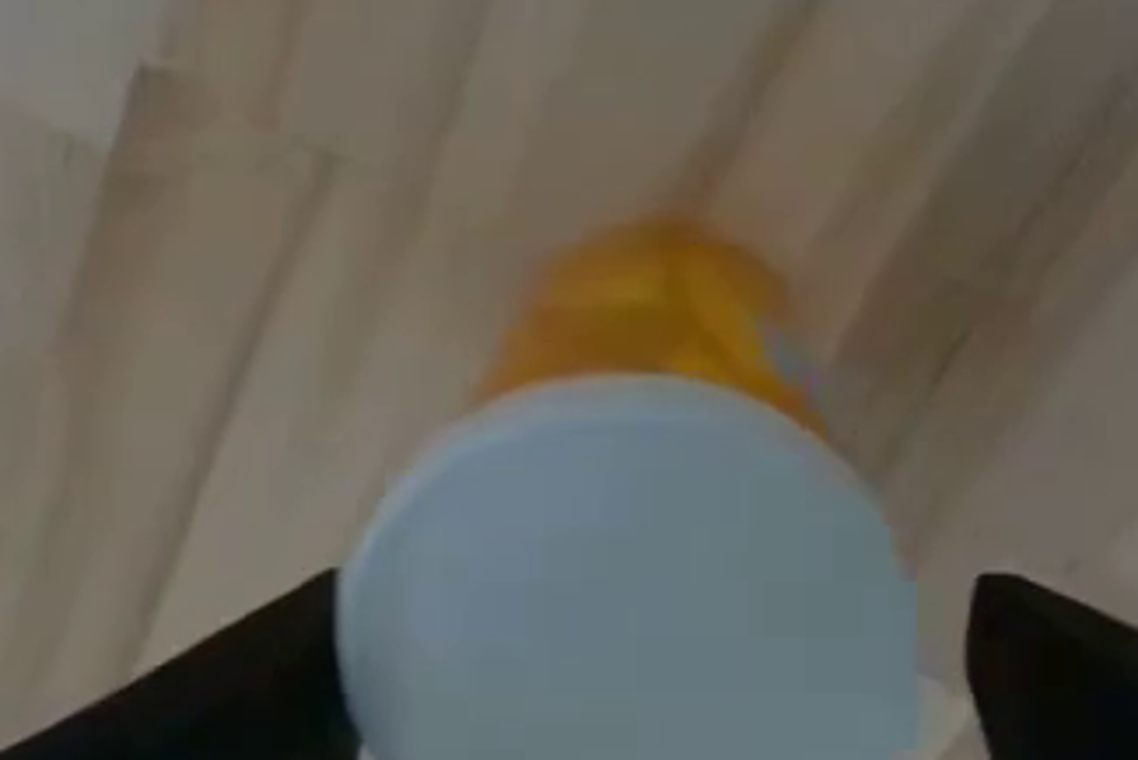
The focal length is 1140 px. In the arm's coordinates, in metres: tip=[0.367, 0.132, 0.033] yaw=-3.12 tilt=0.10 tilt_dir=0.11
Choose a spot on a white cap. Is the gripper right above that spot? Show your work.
White cap: at (632, 590)
Where the gripper would land: (693, 635)
Offset right in the image: about -0.005 m
Offset up in the image: about 0.017 m
Image right, in the arm's axes = (cos(yaw), sin(yaw)) = (cos(-3.12), sin(-3.12)) = (-1.000, -0.022)
Image up, in the arm's axes = (-sin(yaw), cos(yaw)) = (0.022, -1.000)
Move = offset right * image right + offset up * image up = -0.005 * (-1.000, -0.022) + 0.017 * (0.022, -1.000) = (0.005, -0.017) m
Target = tip + move = (0.367, 0.132) + (0.005, -0.017) = (0.372, 0.115) m
Distance to move = sqrt(0.005^2 + (-0.017)^2) = 0.018 m
Lined up (within 0.02 m)? 0.018 < 0.02, so yes
